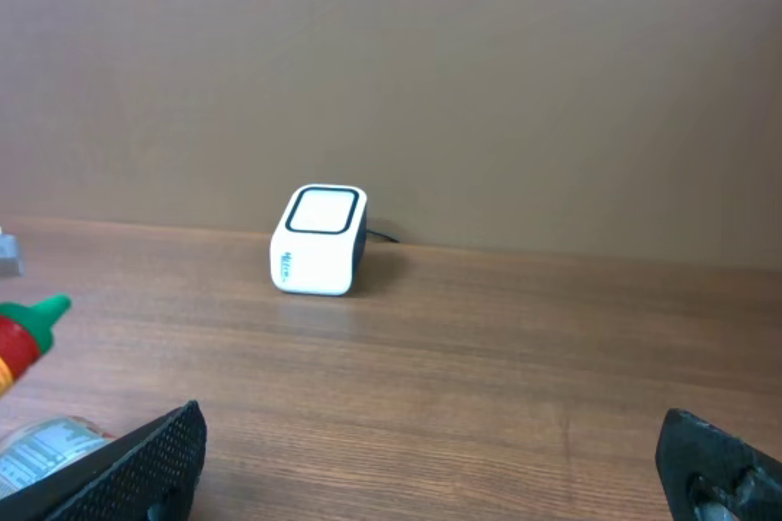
From the camera, which is not to the right of the other, the scanner or the bottle seen at [2, 355]?
[A] the scanner [B] the bottle
B

Rejecting the object shown higher in the frame, which of the jar or the bottle seen at [2, 355] would be chosen?
[A] the bottle [B] the jar
B

In a top-to-bottom list of what's in the photo, would the scanner be placed after the jar?
[A] no [B] yes
A

To pass between the scanner and the bottle seen at [2, 355] without going around either, which side of the bottle seen at [2, 355] should the fingers skim past, left or right?
[A] right [B] left
A

To tow the jar toward the nearer side edge of the picture, do you pull it left?
[A] yes [B] no
A

